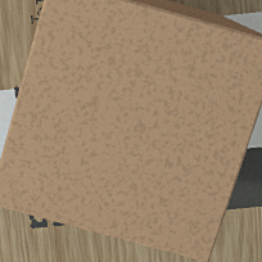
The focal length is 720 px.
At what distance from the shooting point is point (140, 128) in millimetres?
215

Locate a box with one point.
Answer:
(133, 116)

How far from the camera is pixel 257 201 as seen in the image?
31.5cm

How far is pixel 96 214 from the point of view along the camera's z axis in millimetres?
220

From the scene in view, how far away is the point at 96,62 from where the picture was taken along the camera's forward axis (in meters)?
0.208

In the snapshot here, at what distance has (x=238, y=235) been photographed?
1.044 ft
